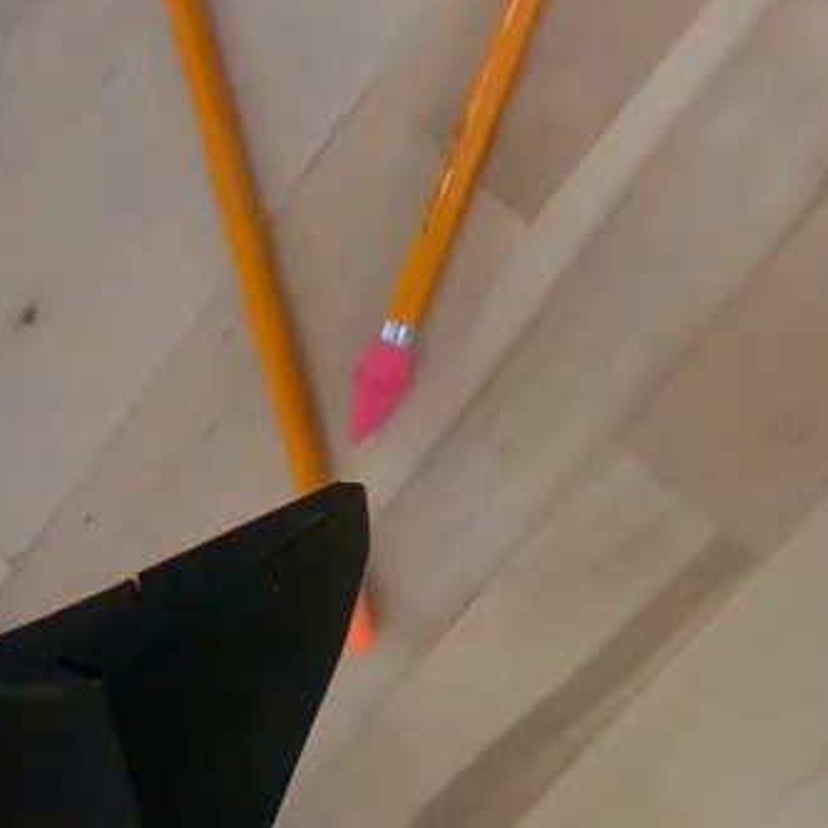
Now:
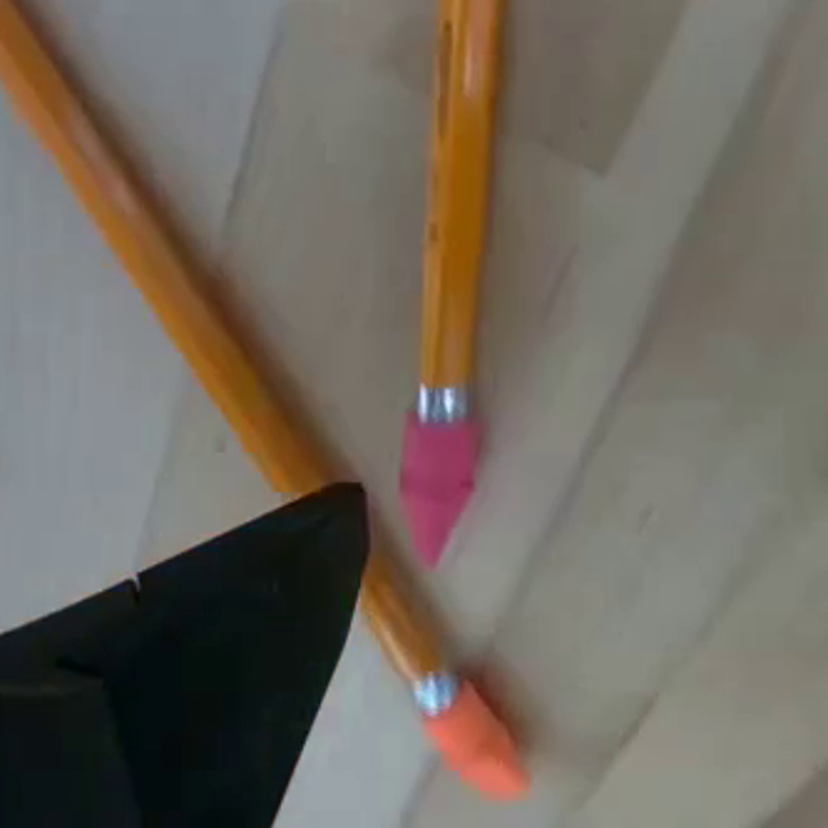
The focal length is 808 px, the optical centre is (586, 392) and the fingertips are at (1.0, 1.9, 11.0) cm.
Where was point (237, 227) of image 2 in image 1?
[299, 191]
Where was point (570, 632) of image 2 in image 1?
[434, 526]
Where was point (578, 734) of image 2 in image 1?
[417, 615]
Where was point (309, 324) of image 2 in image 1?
[323, 262]
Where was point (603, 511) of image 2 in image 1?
[479, 438]
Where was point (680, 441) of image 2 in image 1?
[538, 397]
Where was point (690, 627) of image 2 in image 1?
[512, 538]
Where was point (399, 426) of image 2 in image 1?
[362, 339]
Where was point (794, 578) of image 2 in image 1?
[588, 511]
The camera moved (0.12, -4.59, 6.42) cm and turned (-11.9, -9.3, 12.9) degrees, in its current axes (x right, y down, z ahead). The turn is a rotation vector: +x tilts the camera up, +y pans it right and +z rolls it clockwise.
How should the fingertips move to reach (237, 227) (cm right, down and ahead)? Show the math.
Same point in image 1: (299, 191)
Lens distortion: small
Corrected for the turn = (299, 191) rotated by (11.9, 9.3, -12.9) degrees = (369, 75)
Disparity in y = 75 - 227 = -152 px
Pixels from centre = 75 - 392 = -317 px
Depth = (focal length * move down - pixels from centre * move ahead) / disparity = (808 * (-4.59) - (-317) * 6.42) / (-152) = (-3708.72 - (-2035.14)) / (-152) = -1673.58 / (-152) = 11.0 cm
Right of the camera = (x - centre x) * depth / focal length = (237 - 586) * 11.0 / 808 = -4.8 cm
Down from the camera = (y - centre y) * depth / focal length = (227 - 392) * 11.0 / 808 = -2.2 cm
Offset = (right, down, depth) - fingertips = (-4.8, -2.2, 11.0) - (1.0, 1.9, 11.0) = (-5.8, -4.1, 0.0) cm
Would the fingertips close on that exact spot? no
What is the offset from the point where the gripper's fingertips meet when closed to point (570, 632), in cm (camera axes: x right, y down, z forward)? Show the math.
Same point in image 1: (434, 526)
Lens distortion: small
Corrected for the turn = (434, 526) rotated by (11.9, 9.3, -12.9) degrees = (582, 372)
Disparity in y = 372 - 632 = -260 px
Pixels from centre = 372 - 392 = -20 px
Depth = (focal length * move down - pixels from centre * move ahead) / disparity = (808 * (-4.59) - (-20) * 6.42) / (-260) = (-3708.72 - (-128.4)) / (-260) = -3580.32 / (-260) = 13.8 cm
Right of the camera = (x - centre x) * depth / focal length = (570 - 586) * 13.8 / 808 = -0.3 cm
Down from the camera = (y - centre y) * depth / focal length = (632 - 392) * 13.8 / 808 = 4.1 cm
Offset = (right, down, depth) - fingertips = (-0.3, 4.1, 13.8) - (1.0, 1.9, 11.0) = (-1.3, 2.2, 2.8) cm
Would the fingertips close on that exact spot? no
